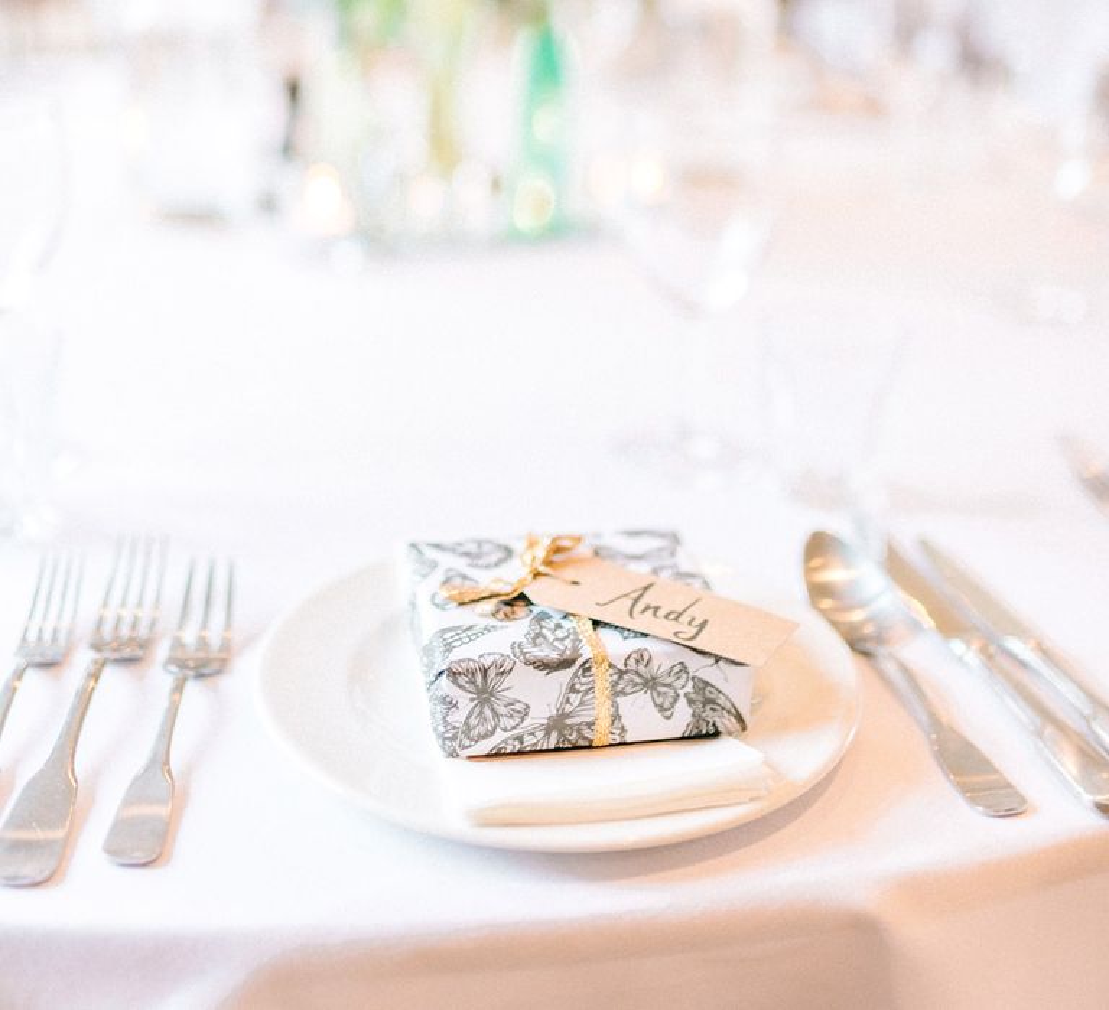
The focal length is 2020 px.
Please tell me the depth of the silver fork at (156, 771) as seen from the camera. A rough figure will do.
Answer:
669mm.
Do you think the wrapped gift box or the place card tag with string is bigger in real life?
Answer:
The wrapped gift box.
The white dinner plate length? A rough figure will do.
Answer:
200mm.
From where this photo was taken, how far away is the silver spoon? A rough figure will do.
Answer:
770mm.
